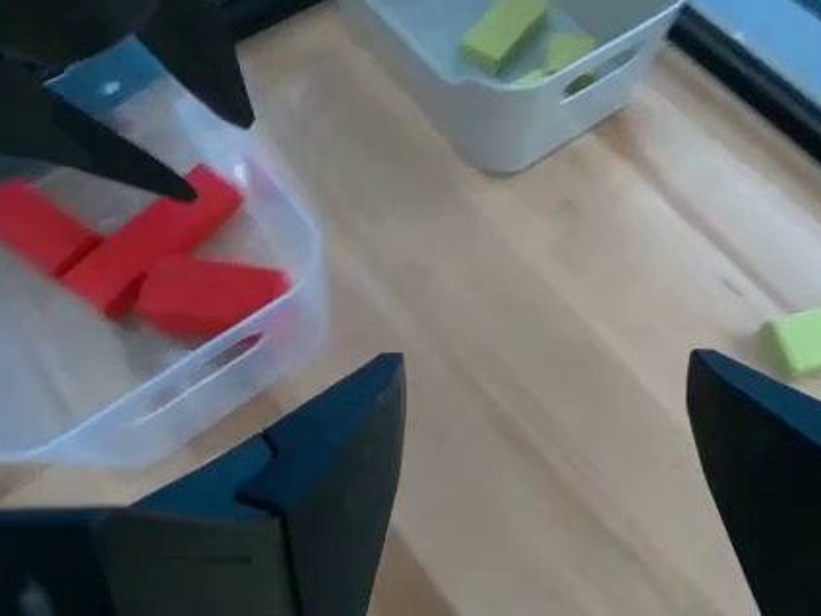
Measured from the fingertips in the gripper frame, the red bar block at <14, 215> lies 26 cm left, 3 cm down and 21 cm forward.
